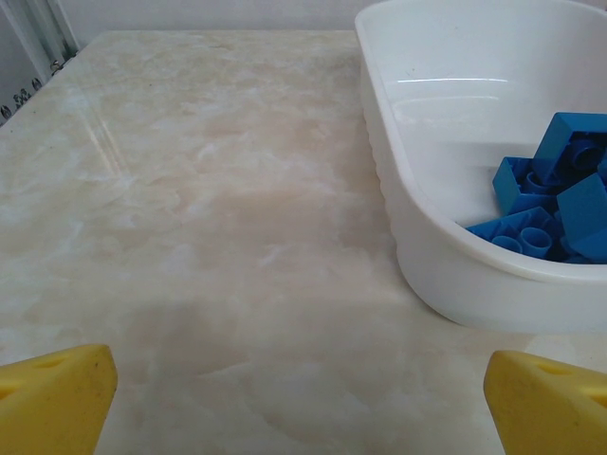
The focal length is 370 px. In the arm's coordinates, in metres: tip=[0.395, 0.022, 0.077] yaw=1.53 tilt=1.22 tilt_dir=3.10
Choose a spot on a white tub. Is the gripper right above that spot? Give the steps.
White tub: pixel (446, 257)
Spot straight below the gripper: (299, 438)
Gap right in the image ≈ 0.052 m
Gap up in the image ≈ 0.046 m
Image right, in the arm's axes = (cos(yaw), sin(yaw)) = (cos(1.53), sin(1.53)) = (0.041, 0.999)
Image up, in the arm's axes = (-sin(yaw), cos(yaw)) = (-0.999, 0.041)
Move = gap right × image right + gap up × image up = 0.052 × (0.041, 0.999) + 0.046 × (-0.999, 0.041) = (-0.044, 0.054) m
New position = tip + move = (0.395, 0.022) + (-0.044, 0.054) = (0.351, 0.076) m
Length of the move = √((-0.044)² + 0.054²) = 0.070 m
Lined up (within 0.02 m)? 0.070 ≥ 0.02, so no
